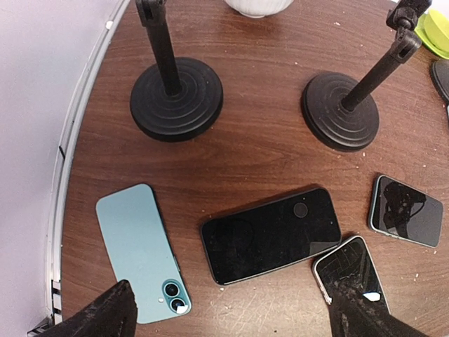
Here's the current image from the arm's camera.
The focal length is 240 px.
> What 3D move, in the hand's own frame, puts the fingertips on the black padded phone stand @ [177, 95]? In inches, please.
2.5 inches left, 2.6 inches up and 8.0 inches forward
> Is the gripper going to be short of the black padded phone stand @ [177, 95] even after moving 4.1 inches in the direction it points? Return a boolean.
True
